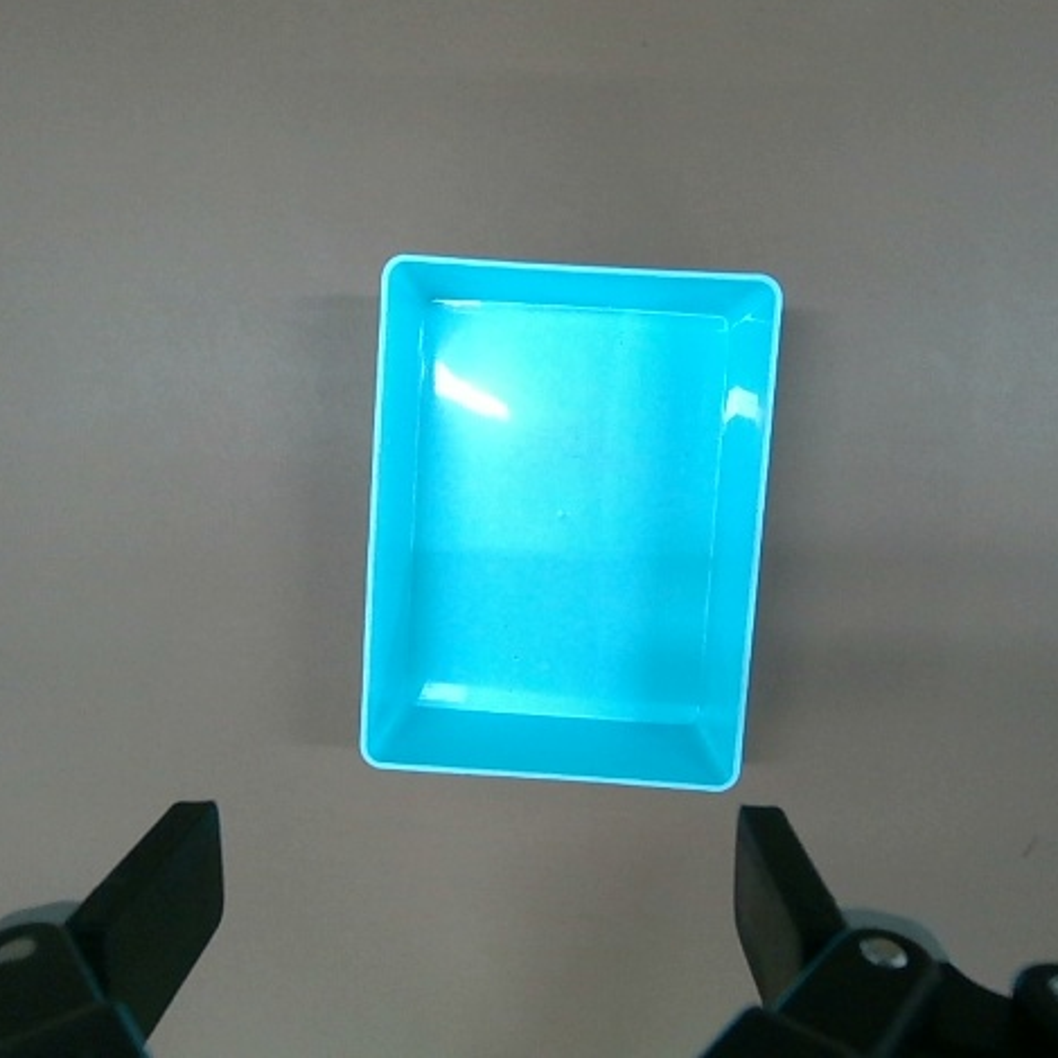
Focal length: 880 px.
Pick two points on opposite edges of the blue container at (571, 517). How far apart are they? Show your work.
Real span ≈ 32.1 cm
Edge pixels: (554, 780), (584, 266)
Span in pixels = √((584 − 554)² + (780 − 266)²) = 515 px
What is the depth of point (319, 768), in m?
0.658
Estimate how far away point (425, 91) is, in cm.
60.9
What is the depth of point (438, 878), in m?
0.665
